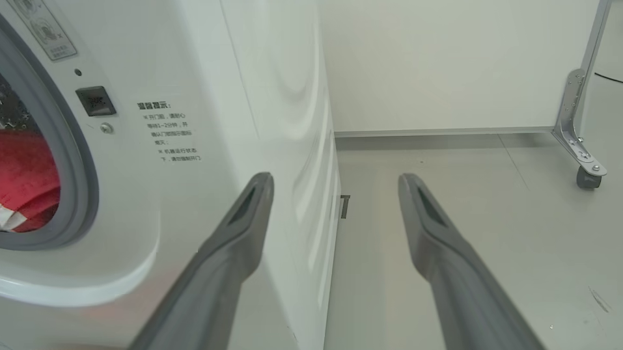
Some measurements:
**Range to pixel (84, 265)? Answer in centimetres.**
34.9 cm

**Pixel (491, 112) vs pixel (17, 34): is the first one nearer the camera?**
no

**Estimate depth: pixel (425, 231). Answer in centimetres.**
7.9 cm

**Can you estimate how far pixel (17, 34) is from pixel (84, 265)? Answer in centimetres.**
24.8 cm

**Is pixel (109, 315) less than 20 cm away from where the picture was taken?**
no

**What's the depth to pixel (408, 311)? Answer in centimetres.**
53.1 cm

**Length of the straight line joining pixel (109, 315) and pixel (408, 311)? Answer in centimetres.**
42.1 cm

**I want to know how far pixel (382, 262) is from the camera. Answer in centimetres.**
61.5 cm

